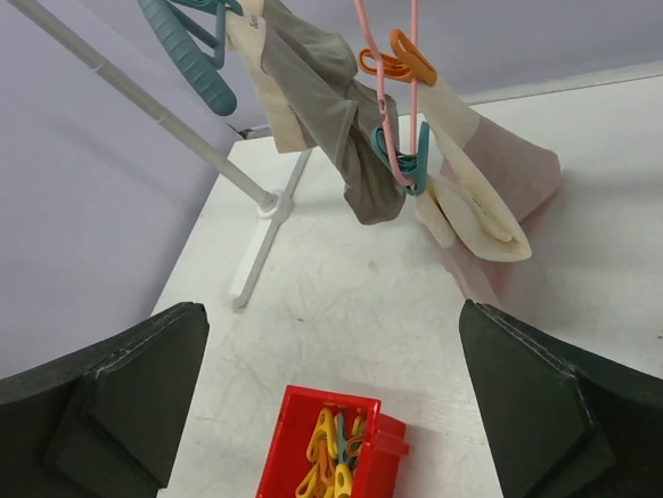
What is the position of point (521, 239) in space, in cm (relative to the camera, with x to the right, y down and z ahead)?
(14.2, -0.7, 33.3)

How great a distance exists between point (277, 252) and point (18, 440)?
0.673 meters

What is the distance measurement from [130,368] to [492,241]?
0.295 m

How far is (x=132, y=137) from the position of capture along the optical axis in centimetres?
85.6

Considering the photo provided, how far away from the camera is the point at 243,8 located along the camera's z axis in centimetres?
36.8

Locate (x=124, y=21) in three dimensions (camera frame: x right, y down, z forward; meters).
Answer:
(-0.368, -0.406, 0.791)

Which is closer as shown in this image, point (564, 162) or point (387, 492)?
point (387, 492)

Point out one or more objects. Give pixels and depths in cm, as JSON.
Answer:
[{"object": "teal clip", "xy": [414, 158], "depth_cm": 27.6}, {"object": "orange clip", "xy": [402, 58], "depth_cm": 28.4}]

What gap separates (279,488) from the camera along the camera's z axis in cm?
46.1

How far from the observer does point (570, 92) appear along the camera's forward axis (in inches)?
21.36

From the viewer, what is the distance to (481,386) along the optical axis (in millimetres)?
132

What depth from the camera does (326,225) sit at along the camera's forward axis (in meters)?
0.694

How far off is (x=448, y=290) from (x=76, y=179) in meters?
0.664

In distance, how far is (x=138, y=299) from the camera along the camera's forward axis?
88.1 centimetres

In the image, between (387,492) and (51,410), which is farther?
(387,492)

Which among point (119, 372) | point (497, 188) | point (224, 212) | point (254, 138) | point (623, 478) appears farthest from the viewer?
point (254, 138)

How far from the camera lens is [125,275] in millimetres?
861

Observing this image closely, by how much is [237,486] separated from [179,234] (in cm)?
53.8
